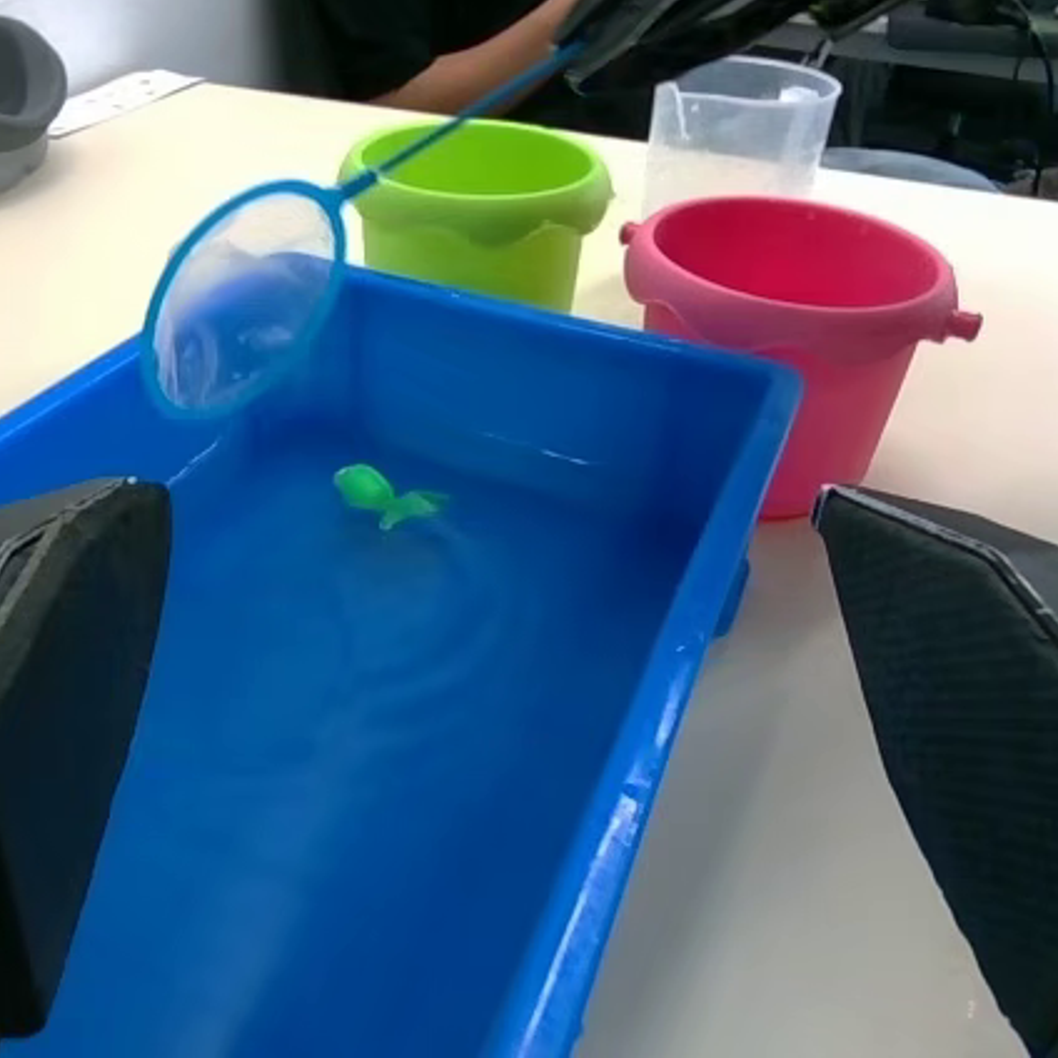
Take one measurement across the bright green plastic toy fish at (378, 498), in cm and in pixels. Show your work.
True span ≈ 3.4 cm
Edges: (335, 482), (426, 517)
Span in the image = √((426 − 335)² + (517 − 482)²) = 97 px
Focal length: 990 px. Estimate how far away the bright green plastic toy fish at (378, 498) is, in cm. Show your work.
Depth = focal length × true span / span in the image = 990 × 3.4 / 97 = 34.7 cm
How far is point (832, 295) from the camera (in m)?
0.317
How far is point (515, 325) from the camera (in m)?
0.305
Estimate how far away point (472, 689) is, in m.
0.261
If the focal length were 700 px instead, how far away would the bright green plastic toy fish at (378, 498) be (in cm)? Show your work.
Depth = focal length × true span / span in the image = 700 × 3.4 / 97 = 24.5 cm
